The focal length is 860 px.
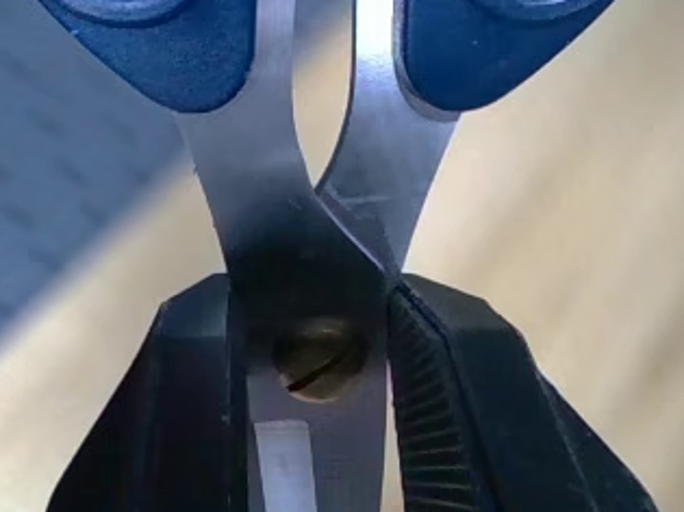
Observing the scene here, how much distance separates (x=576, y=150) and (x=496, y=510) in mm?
284

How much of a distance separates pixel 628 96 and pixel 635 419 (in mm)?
139

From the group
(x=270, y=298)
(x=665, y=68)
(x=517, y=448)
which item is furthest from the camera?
(x=665, y=68)

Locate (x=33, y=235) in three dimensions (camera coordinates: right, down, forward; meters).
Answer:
(-0.117, -0.008, 0.314)

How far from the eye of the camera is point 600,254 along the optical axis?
304mm

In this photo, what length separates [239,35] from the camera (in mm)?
81

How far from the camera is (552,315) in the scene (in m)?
0.291

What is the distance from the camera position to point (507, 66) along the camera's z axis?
8.7 centimetres

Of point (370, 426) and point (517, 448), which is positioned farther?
point (370, 426)

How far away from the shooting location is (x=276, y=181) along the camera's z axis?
9.0cm

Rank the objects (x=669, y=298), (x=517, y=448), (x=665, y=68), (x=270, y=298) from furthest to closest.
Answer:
1. (x=665, y=68)
2. (x=669, y=298)
3. (x=270, y=298)
4. (x=517, y=448)

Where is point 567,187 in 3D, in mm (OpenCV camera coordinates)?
(81, -25, 323)

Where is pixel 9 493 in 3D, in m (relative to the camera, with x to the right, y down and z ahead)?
(-0.110, 0.079, 0.274)

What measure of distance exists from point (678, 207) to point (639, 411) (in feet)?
0.268

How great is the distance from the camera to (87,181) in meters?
0.324

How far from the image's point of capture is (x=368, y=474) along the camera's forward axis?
0.107 meters

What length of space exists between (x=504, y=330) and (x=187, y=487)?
0.112 ft

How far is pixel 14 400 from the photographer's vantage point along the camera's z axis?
29.7 centimetres

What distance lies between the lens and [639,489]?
71 millimetres

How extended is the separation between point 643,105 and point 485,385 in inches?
11.60

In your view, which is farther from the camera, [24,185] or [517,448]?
[24,185]
